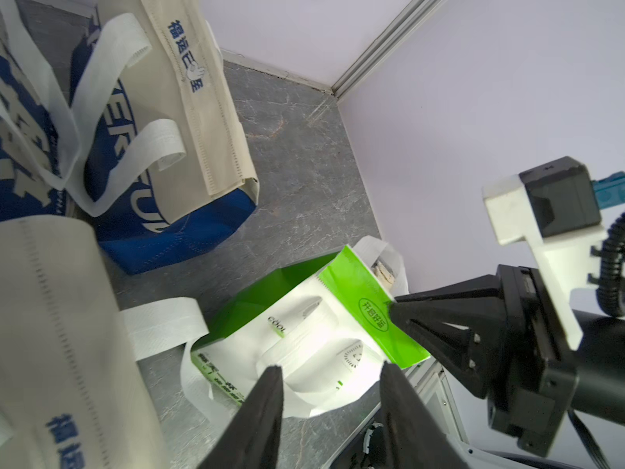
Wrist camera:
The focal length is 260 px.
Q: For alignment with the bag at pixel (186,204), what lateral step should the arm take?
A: left 4.1 inches
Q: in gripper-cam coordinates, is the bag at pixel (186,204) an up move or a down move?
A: up
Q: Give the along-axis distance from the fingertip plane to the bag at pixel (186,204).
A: approx. 4.9 inches
